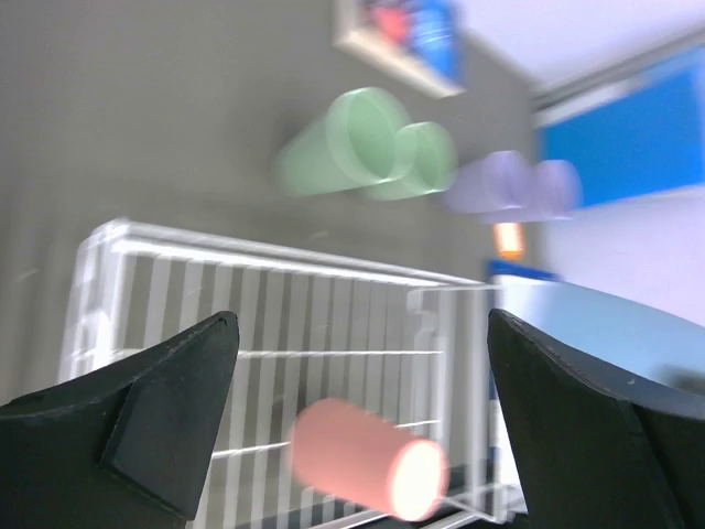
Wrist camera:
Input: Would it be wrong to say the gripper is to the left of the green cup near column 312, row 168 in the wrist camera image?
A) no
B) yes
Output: B
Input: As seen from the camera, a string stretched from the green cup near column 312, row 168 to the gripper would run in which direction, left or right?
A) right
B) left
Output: A
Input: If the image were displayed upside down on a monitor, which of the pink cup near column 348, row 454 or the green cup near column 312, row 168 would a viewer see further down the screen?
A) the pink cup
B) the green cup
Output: B
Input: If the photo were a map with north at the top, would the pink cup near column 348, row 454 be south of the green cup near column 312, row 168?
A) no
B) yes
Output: B
